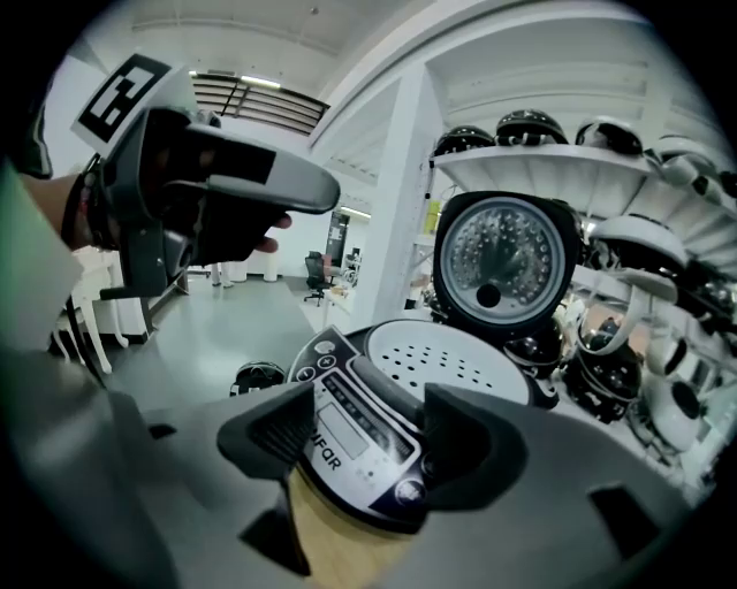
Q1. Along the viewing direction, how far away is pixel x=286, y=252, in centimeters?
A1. 382.7cm from the camera.

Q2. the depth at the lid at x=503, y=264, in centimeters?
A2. Close to 27.2cm.

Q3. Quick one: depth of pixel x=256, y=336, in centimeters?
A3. I'd estimate 179.8cm.

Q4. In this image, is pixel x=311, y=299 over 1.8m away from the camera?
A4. Yes.

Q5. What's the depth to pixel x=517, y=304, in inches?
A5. 10.2in.

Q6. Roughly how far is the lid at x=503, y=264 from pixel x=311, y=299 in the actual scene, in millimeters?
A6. Looks like 3913mm.

